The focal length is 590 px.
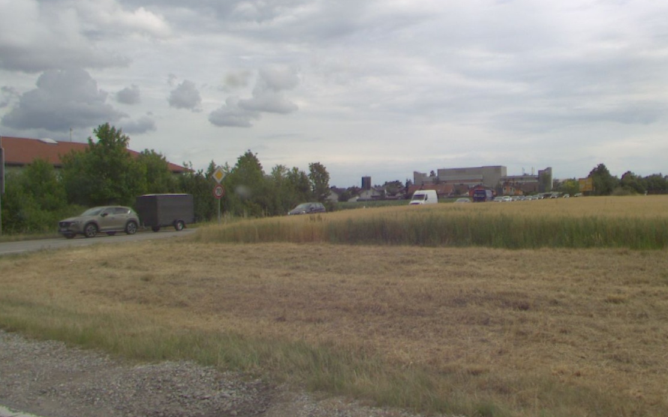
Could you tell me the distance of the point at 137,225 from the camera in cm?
3563

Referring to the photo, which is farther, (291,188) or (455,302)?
(291,188)

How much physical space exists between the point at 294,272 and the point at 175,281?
2.59 m

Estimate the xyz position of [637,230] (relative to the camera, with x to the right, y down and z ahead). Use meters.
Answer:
(8.97, 0.61, 16.78)

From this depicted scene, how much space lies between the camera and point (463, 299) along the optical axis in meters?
9.08

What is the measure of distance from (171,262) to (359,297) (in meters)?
7.61

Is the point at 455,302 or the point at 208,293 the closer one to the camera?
the point at 455,302

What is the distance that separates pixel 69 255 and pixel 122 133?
35.1 meters

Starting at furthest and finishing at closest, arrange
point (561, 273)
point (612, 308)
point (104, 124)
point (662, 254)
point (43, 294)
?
1. point (104, 124)
2. point (662, 254)
3. point (561, 273)
4. point (43, 294)
5. point (612, 308)

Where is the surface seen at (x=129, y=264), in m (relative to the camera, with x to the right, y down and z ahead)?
(-5.09, 1.34, 15.29)

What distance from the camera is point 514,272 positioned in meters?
12.4

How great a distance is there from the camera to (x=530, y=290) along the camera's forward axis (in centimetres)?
1013

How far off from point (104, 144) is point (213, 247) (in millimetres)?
32299

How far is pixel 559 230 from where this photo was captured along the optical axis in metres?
18.2

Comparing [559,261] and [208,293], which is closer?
[208,293]

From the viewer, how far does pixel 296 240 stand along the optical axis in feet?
69.3

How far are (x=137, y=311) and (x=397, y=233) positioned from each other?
12530mm

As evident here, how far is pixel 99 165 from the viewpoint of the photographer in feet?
161

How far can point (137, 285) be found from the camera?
1141 centimetres

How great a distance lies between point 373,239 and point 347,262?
5428 millimetres

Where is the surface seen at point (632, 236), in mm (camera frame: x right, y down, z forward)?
(8826, 785, 16787)

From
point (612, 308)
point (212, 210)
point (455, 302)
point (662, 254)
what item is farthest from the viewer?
point (212, 210)

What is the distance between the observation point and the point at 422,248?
61.3 ft
